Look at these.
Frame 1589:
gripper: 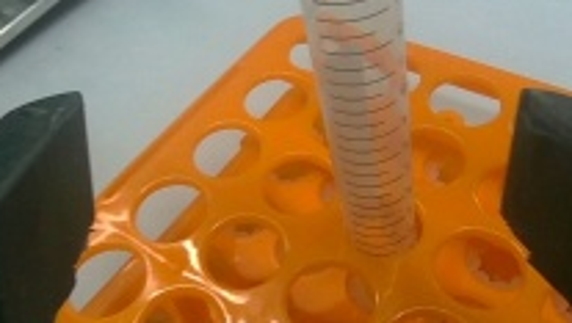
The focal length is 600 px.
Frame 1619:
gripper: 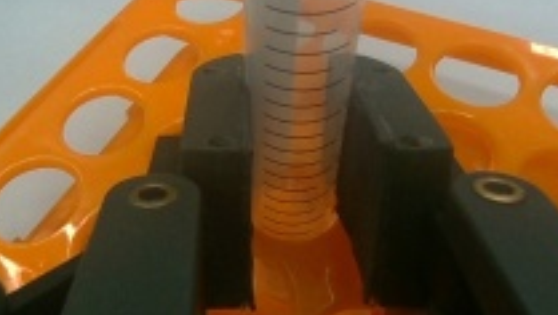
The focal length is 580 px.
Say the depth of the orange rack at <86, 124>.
18.4 centimeters
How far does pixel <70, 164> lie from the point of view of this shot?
11.5 centimeters
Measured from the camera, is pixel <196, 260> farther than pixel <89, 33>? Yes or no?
no
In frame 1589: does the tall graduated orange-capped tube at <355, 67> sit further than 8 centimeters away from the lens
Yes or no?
yes
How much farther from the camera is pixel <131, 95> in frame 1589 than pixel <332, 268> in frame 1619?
15.2 centimeters
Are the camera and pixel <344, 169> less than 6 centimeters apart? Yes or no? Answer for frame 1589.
no
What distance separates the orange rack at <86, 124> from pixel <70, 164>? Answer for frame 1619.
7.3 centimeters
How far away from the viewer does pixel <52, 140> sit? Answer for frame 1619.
11.8 centimeters
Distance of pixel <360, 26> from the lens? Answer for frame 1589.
9.4 centimeters
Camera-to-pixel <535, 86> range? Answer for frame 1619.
12.4 centimeters
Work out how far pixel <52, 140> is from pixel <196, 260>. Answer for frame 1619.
6.9 centimeters
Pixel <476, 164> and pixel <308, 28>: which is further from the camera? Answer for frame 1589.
pixel <476, 164>
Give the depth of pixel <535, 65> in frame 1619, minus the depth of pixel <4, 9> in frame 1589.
-13.2 centimeters
